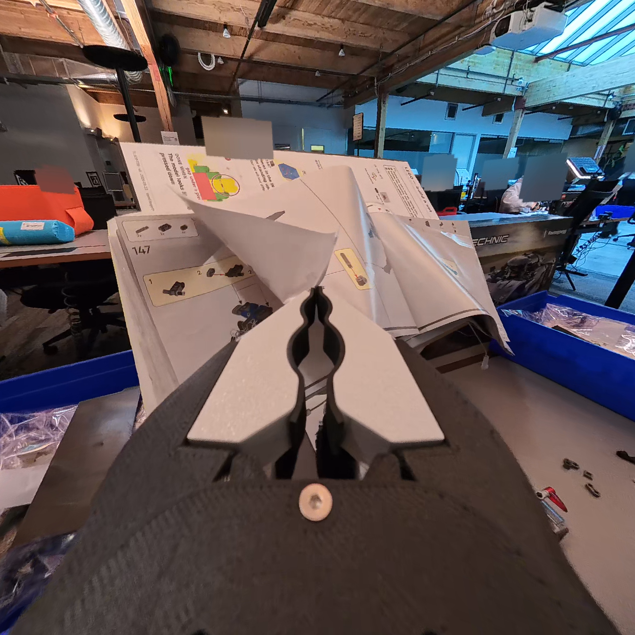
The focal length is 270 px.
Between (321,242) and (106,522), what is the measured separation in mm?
130

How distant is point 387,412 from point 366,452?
11 millimetres

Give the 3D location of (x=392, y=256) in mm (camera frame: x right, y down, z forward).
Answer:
(89, -72, 315)

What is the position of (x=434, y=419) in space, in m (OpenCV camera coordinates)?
(0.030, 0.026, 0.068)

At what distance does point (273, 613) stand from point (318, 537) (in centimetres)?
1.1

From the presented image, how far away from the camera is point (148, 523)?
47 mm

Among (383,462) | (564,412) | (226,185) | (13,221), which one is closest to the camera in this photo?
(383,462)

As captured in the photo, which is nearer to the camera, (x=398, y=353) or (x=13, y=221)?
(x=398, y=353)

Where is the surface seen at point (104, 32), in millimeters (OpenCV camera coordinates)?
(-2550, -3405, 3187)

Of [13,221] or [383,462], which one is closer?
[383,462]

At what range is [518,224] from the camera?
0.52 meters

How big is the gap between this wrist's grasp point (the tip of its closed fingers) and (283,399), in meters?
0.09

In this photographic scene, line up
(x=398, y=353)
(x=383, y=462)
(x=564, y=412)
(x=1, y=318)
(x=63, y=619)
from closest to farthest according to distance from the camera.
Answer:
(x=63, y=619), (x=383, y=462), (x=398, y=353), (x=564, y=412), (x=1, y=318)

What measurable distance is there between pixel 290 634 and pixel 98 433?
397mm

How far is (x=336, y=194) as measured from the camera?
0.31m

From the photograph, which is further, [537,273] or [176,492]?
[537,273]

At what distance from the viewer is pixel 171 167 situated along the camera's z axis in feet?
0.90

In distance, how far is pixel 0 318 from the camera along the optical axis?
6.007 feet

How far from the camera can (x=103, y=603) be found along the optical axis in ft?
0.13

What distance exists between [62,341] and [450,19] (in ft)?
21.25

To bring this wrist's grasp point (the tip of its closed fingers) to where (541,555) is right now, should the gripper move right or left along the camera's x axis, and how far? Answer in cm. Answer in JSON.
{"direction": "right", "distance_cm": 3.9}

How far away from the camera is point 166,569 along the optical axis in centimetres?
4.1

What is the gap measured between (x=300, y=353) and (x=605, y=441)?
21.30 inches

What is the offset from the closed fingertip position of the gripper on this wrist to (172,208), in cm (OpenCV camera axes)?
(-14.2, -9.1, 10.9)

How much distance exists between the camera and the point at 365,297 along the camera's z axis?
0.873ft

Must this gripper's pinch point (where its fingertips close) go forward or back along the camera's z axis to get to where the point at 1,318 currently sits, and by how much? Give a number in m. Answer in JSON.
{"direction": "forward", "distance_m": 1.692}

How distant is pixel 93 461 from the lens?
0.951 feet
